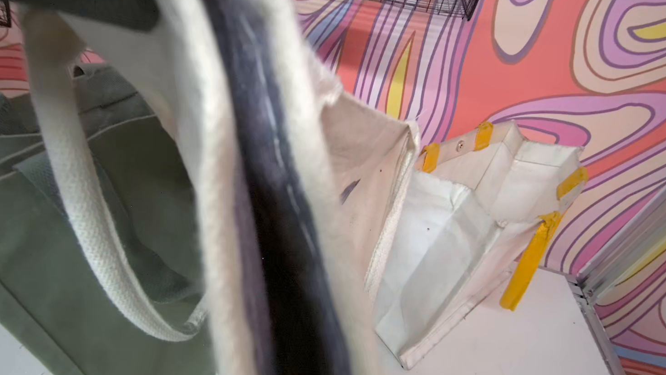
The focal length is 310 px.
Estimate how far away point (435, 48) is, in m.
0.516
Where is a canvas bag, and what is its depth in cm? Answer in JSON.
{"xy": [495, 190], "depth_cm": 52.7}
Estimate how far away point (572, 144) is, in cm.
52.0
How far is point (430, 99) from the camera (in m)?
0.557
